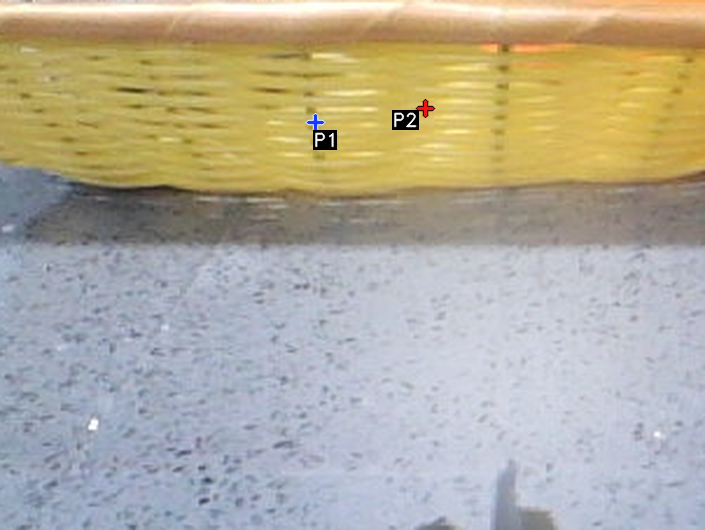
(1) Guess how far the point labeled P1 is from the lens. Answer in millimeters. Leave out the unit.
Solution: 286
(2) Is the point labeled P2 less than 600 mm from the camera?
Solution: yes
